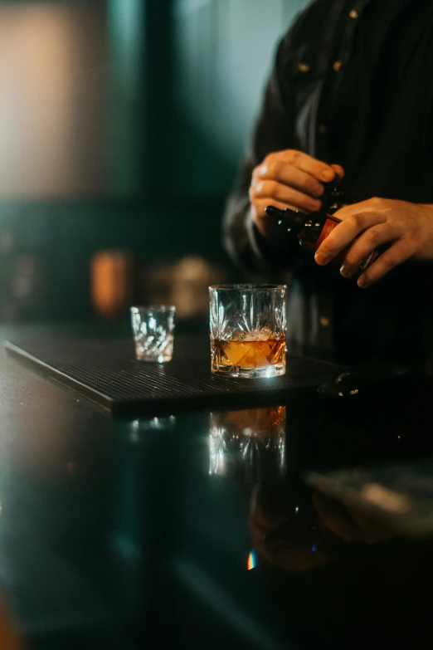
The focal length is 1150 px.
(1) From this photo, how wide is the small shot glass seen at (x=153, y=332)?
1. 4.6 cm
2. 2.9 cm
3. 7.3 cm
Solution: 1.
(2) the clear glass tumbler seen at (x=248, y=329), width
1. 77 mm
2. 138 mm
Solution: 1.
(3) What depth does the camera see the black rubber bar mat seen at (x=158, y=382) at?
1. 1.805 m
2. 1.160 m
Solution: 2.
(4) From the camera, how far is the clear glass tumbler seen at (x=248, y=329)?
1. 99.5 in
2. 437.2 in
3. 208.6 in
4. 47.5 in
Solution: 4.
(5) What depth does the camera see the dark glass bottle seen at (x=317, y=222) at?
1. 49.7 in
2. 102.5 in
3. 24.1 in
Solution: 1.
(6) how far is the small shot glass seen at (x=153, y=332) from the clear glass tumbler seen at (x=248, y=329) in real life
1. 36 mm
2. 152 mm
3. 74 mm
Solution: 2.
